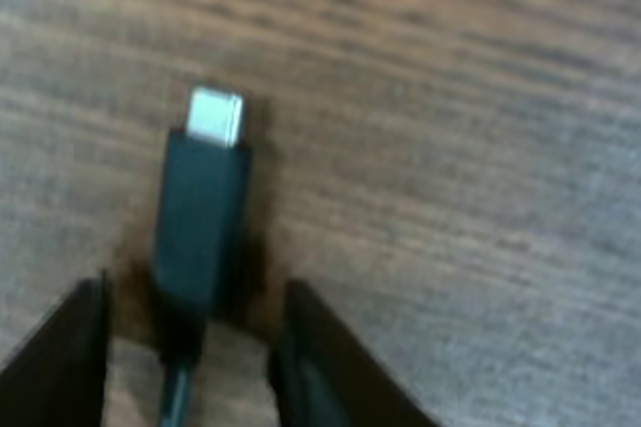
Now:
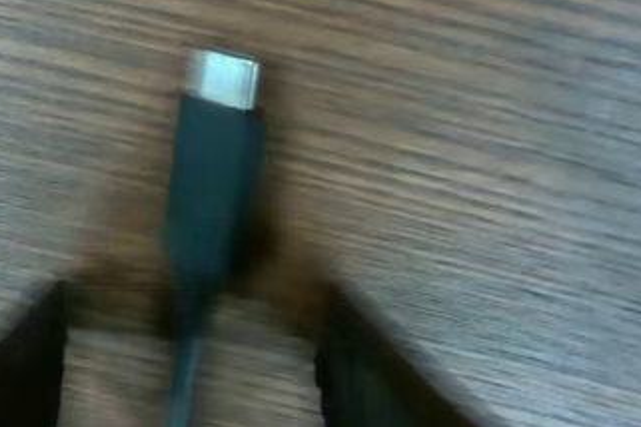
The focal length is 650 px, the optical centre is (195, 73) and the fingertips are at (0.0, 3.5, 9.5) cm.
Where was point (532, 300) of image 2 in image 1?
[524, 365]
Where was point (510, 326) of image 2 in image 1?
[504, 392]
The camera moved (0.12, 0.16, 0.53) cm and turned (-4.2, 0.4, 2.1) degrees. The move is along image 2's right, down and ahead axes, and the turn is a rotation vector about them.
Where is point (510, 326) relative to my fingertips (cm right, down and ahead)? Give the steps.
Same point in image 1: (504, 392)
Lens distortion: small, but the point shifts too little to triangulate reliably
Estimated depth ≈ 9.5 cm
Right of the camera = (x - centre x) · depth / focal length = (510 - 195) · 9.5 / 650 = 4.6 cm
Down from the camera = (y - centre y) · depth / focal length = (326 - 73) · 9.5 / 650 = 3.7 cm
From the fingertips = (right, down, depth) - fingertips = (4.6, 3.7, 9.5) - (0.0, 3.5, 9.5) = (4.6, 0.2, 0.0) cm
Is that point where the fingertips would close? maybe
